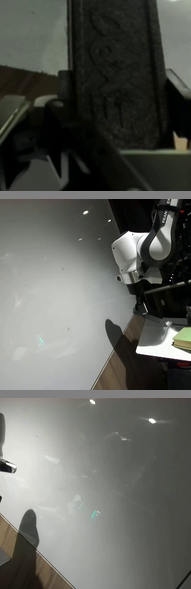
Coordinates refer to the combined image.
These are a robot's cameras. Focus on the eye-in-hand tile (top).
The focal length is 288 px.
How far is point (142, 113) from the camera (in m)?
0.144
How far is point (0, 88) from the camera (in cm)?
54.9
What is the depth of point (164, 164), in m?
0.091
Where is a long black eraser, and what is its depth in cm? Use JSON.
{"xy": [116, 34], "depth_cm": 15.8}
